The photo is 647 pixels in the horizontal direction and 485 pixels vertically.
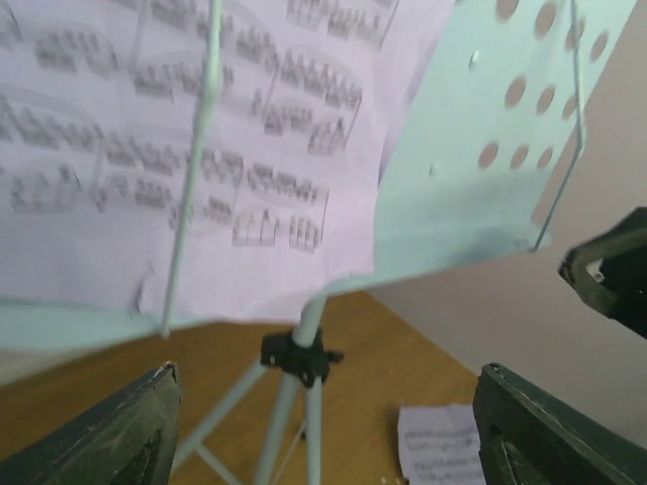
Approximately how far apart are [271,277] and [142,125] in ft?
0.26

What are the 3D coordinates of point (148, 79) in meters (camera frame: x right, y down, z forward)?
(-0.058, -0.056, 0.132)

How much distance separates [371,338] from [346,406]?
0.20 meters

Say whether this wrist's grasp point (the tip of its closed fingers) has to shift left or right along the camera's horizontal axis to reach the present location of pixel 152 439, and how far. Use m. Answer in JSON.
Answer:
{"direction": "left", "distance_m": 0.036}

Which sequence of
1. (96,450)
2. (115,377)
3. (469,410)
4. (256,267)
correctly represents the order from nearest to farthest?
(96,450) → (256,267) → (115,377) → (469,410)

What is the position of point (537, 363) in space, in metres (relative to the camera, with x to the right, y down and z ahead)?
(0.425, 0.230, 0.776)

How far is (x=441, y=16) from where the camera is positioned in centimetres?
18.3

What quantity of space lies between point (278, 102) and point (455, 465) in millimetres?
657

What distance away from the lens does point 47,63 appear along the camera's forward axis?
4.59 inches

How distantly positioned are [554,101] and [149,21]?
0.29 meters

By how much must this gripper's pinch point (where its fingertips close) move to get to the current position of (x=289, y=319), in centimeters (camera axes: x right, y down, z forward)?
(-1.5, -0.1, 8.5)

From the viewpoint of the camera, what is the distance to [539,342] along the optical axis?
30.17 inches

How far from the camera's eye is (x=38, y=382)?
0.57 meters

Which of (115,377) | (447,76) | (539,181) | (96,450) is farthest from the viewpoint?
(115,377)

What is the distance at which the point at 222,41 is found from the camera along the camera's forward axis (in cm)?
14.0

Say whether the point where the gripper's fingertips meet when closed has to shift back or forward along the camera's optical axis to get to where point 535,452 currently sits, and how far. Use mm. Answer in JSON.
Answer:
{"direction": "back", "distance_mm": 28}

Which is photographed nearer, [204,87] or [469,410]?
[204,87]

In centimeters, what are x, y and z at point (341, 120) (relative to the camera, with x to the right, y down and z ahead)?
(0.9, -5.7, 18.0)

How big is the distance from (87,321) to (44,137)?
66 mm

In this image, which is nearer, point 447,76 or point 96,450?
point 96,450

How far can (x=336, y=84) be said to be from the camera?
172 millimetres

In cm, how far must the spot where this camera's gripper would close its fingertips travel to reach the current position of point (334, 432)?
58.7

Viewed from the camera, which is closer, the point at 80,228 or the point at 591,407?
the point at 80,228

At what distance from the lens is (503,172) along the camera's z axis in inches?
11.90

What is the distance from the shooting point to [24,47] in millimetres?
114

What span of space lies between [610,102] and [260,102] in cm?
69.1

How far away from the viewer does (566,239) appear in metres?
0.70
